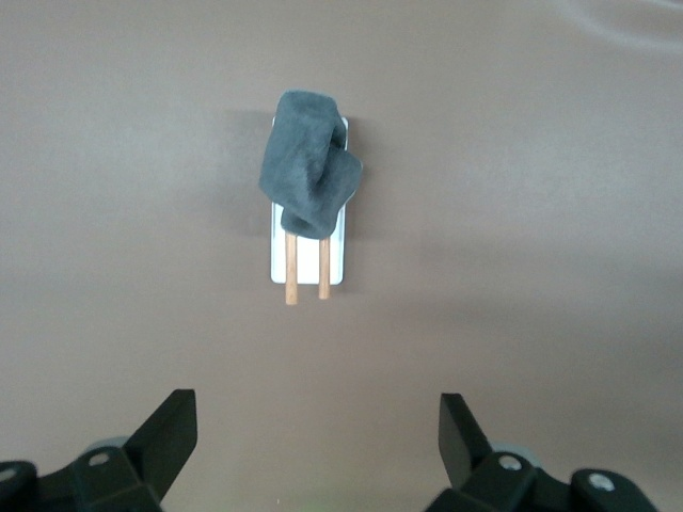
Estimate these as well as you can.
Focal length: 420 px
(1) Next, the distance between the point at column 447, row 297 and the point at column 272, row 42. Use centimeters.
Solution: approx. 44.5 cm
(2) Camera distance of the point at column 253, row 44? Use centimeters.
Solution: approx. 56.6 cm
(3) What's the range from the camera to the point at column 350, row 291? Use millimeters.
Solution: approx. 625 mm
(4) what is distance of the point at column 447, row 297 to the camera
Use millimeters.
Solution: approx. 633 mm
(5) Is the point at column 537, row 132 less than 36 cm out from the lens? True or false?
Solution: false
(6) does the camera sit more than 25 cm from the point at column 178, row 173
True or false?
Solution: true
